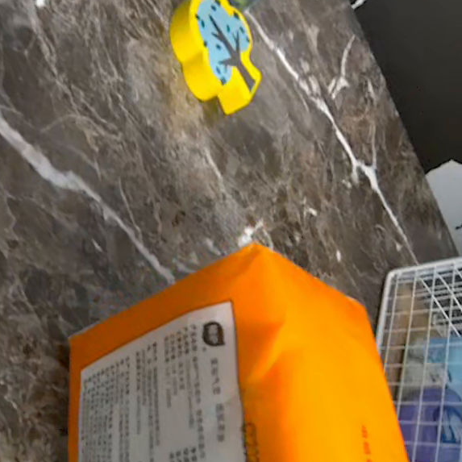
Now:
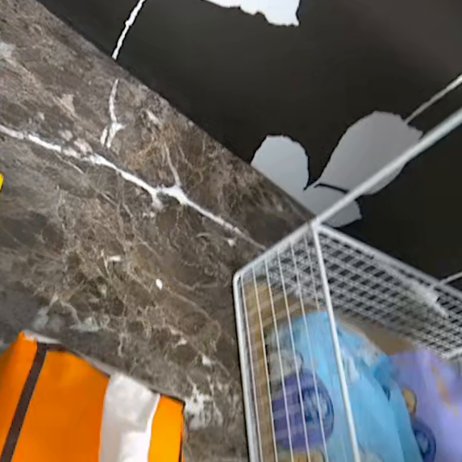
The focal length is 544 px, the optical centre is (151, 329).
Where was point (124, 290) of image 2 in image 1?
[312, 247]
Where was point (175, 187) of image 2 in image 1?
[371, 168]
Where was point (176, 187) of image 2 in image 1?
[371, 169]
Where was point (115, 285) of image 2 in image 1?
[307, 237]
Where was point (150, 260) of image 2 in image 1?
[337, 228]
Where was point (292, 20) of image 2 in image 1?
out of view
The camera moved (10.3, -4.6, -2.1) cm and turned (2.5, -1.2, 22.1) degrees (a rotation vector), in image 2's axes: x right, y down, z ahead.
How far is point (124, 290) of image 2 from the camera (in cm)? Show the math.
In image 1: (312, 247)
Lens distortion: small, but non-square pixels can throw off triangulation
Depth by eye ≈ 36.2 cm
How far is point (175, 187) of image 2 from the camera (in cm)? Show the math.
In image 1: (371, 168)
Lens distortion: small, but non-square pixels can throw off triangulation
Depth by eye ≈ 43.1 cm
